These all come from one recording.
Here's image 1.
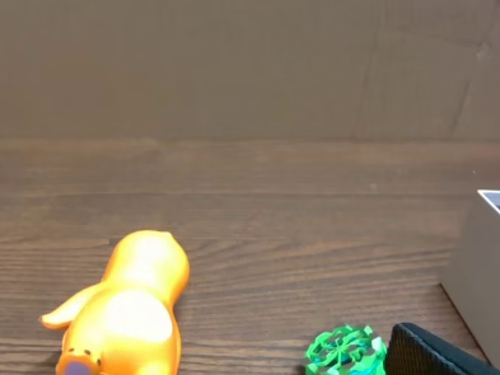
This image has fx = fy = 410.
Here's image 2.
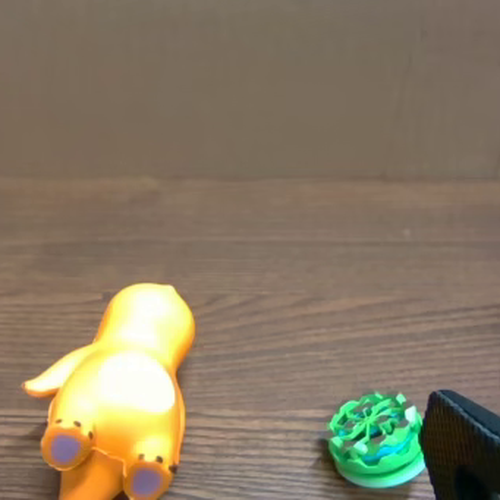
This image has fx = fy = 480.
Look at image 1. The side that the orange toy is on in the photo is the left.
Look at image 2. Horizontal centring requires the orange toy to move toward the right.
